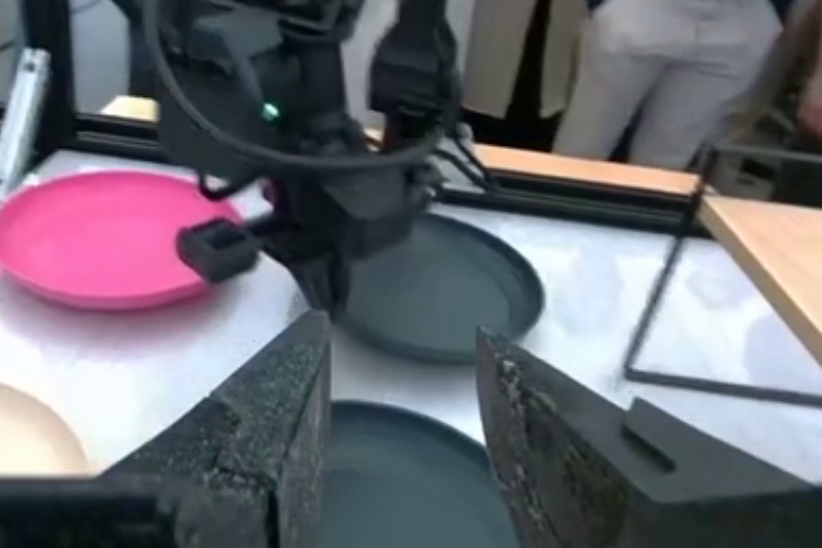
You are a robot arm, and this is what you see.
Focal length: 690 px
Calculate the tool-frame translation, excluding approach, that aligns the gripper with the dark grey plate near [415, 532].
right: 1.4 in; down: 8.8 in
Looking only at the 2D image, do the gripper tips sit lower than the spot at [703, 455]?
no
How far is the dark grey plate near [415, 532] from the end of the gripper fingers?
11.3 in
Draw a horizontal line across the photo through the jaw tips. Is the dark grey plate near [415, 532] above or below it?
below
